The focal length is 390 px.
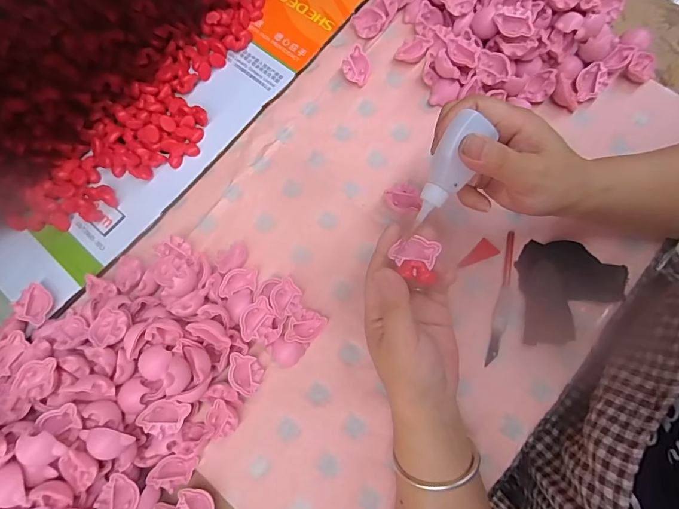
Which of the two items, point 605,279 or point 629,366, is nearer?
point 629,366

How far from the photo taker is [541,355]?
0.33 meters

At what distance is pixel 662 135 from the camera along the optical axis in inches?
14.76

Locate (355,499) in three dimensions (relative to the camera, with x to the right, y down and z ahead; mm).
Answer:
(13, 199, 316)

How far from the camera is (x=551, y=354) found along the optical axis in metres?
0.33

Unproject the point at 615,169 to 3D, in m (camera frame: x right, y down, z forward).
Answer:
(0.202, -0.062, 0.286)

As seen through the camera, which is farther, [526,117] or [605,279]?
[605,279]

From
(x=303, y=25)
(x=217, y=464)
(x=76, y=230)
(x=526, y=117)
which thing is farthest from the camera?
(x=303, y=25)

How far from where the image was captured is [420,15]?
0.40 metres

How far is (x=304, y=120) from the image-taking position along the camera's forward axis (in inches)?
15.65

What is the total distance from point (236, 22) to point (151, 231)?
0.754 feet

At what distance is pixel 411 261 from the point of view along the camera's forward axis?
26.4 centimetres

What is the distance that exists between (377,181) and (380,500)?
277 mm

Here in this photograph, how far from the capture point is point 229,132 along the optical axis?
385 mm

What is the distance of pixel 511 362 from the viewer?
0.33 meters

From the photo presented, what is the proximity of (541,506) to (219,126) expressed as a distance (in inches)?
16.93

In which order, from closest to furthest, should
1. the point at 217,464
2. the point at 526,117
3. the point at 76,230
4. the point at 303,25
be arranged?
1. the point at 526,117
2. the point at 217,464
3. the point at 76,230
4. the point at 303,25

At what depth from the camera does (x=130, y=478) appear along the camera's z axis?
30.3 cm

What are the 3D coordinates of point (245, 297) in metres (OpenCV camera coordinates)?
(-0.084, 0.038, 0.348)

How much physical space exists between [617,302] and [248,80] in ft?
1.32

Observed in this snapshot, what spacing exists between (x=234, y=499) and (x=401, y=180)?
317 millimetres

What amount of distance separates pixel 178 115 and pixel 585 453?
43.9cm

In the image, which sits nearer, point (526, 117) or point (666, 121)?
point (526, 117)
